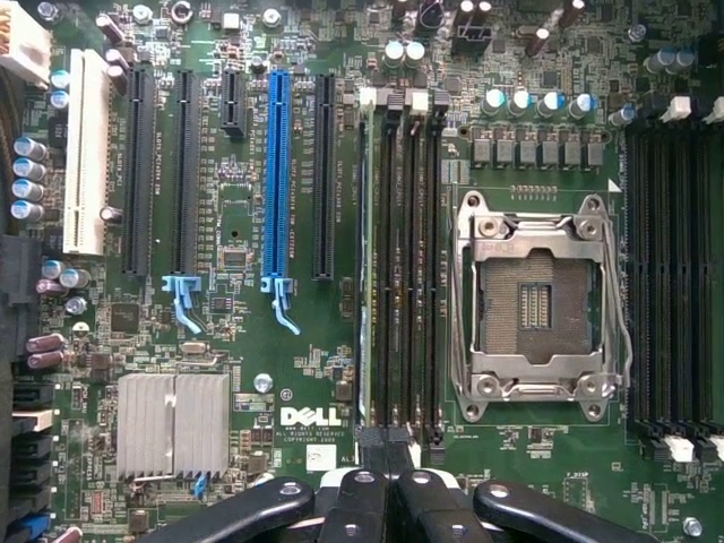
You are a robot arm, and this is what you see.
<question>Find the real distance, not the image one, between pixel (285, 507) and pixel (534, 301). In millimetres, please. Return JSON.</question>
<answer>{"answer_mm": 155}</answer>
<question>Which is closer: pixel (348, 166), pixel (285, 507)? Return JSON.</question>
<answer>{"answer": "pixel (285, 507)"}</answer>
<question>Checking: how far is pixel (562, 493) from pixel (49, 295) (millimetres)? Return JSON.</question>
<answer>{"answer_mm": 246}</answer>
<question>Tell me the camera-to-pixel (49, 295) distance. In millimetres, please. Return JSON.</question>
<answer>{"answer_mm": 192}</answer>
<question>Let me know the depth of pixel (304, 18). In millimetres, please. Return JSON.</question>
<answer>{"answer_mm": 206}</answer>
